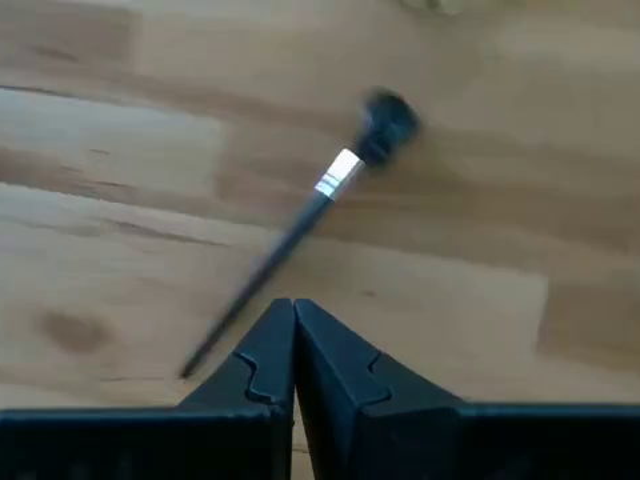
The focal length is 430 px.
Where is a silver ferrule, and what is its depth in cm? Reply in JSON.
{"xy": [348, 164], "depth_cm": 18.7}
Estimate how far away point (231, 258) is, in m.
0.197
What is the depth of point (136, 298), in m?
0.204
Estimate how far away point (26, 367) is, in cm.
21.4
